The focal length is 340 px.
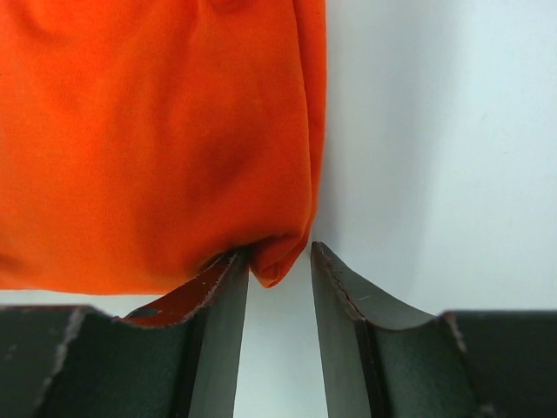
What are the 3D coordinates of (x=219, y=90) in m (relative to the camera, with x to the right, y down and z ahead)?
(-0.023, -0.045, 0.125)

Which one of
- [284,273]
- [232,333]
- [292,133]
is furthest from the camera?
[284,273]

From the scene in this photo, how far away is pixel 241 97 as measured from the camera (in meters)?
0.12

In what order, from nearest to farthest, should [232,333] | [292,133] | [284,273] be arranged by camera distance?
1. [232,333]
2. [292,133]
3. [284,273]

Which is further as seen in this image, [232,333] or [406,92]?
[406,92]

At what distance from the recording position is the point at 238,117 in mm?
126

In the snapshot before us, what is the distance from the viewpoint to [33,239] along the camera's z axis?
139mm

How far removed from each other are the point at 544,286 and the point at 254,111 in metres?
0.14

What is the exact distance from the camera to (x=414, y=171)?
0.14m

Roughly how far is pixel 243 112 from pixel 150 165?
0.04 m

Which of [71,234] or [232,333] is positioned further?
[71,234]

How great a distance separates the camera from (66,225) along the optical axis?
13.6 cm

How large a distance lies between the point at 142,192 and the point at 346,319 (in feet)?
0.32

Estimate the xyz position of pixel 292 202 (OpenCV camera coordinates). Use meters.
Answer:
(0.004, -0.003, 0.130)

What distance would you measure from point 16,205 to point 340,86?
0.458 ft

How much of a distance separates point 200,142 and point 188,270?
2.05 inches

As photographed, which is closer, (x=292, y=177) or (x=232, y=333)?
(x=232, y=333)

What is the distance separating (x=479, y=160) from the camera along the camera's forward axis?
13.6cm

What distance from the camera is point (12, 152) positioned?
0.13m

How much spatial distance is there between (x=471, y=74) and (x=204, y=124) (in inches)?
4.10

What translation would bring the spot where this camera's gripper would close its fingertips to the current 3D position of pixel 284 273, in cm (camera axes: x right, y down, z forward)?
(0.2, 1.0, -0.2)

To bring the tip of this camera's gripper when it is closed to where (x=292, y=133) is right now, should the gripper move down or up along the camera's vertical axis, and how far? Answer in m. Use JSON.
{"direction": "up", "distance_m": 0.046}

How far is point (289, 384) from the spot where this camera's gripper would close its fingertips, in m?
0.07

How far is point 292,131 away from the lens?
4.99 inches

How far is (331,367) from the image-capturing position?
0.306 ft

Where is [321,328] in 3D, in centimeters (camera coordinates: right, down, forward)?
(1.3, 3.9, 11.3)

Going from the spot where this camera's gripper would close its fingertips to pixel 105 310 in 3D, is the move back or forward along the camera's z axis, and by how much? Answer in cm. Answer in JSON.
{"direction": "forward", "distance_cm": 2.1}
